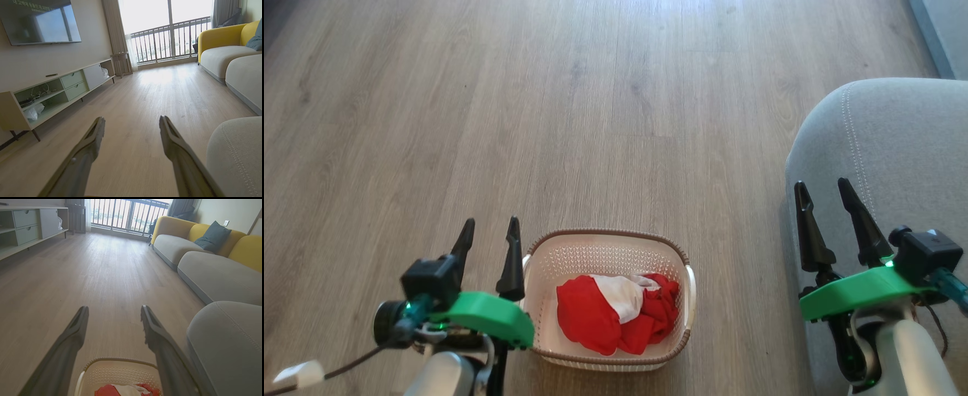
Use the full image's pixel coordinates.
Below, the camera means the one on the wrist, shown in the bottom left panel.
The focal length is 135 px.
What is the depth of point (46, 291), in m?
1.004
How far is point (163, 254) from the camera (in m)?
2.126
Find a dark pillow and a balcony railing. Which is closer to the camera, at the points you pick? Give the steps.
Dark pillow: at (214, 235), depth ≈ 168.1 cm
Balcony railing: at (130, 215), depth ≈ 328.2 cm
Depths: 168.1 < 328.2
Closer to the camera: dark pillow
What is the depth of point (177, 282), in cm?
157.1
